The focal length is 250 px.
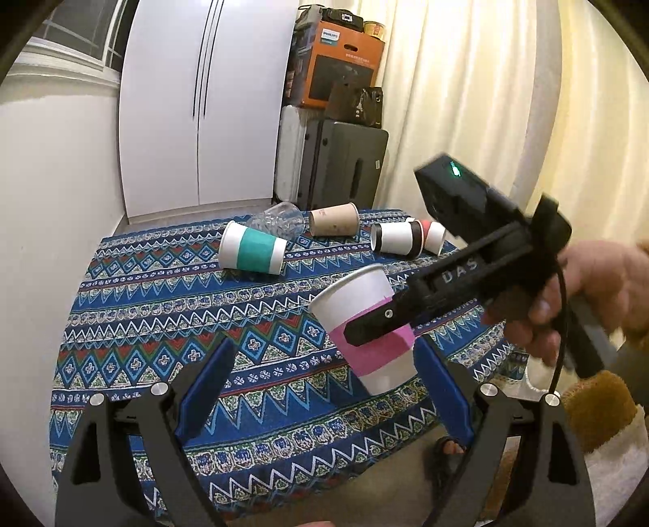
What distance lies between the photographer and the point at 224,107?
113.3 centimetres

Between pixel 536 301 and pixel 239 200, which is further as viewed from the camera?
pixel 239 200

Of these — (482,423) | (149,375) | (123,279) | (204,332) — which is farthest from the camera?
(123,279)

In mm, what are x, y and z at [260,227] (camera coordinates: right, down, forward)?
(-106, -71, 390)

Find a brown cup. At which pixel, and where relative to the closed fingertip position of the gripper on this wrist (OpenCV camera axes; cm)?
(335, 219), offset (1.8, -13.4, 34.2)

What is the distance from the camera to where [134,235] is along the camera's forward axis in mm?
402

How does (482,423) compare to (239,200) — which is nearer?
(482,423)

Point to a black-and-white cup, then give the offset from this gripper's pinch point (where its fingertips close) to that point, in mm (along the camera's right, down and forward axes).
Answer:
[396, 239], offset (131, -94, 325)

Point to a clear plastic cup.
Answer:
[280,221]

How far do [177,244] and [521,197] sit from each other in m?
1.017

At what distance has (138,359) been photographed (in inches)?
8.39

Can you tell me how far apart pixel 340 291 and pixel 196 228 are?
0.394 m

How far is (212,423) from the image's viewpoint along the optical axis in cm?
18.5

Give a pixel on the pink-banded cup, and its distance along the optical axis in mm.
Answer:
[379, 356], 183 mm

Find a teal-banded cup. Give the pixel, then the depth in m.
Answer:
[254, 253], 0.342 m

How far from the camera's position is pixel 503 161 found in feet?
2.315

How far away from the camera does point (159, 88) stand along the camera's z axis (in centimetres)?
86.2

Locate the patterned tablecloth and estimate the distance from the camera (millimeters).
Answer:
(162, 308), 283 millimeters

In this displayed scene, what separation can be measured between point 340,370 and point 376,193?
4.285 ft

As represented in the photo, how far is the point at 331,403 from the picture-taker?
0.745 ft

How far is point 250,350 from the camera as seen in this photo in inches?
10.36

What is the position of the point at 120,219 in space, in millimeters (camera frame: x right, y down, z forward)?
(-1229, -311, 1102)

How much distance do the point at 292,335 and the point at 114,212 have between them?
1.427 m
